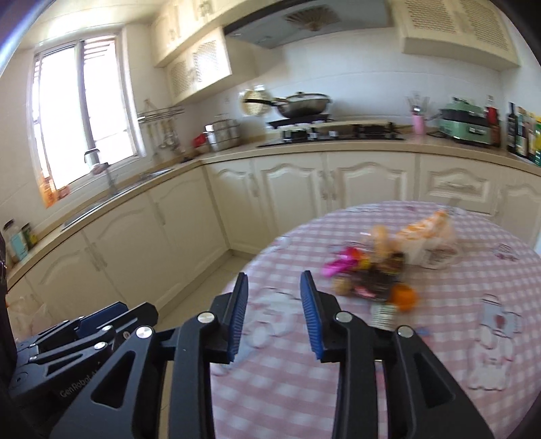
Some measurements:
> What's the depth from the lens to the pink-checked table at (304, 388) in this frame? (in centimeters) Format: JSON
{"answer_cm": 14.3}
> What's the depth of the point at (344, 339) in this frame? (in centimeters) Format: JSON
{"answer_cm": 7.0}
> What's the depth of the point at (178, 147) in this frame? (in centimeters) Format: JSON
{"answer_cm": 165.5}
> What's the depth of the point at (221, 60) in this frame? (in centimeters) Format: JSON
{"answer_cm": 107.8}
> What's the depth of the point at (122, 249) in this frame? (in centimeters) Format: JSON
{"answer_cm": 88.4}
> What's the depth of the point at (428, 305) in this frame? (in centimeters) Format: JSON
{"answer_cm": 18.0}
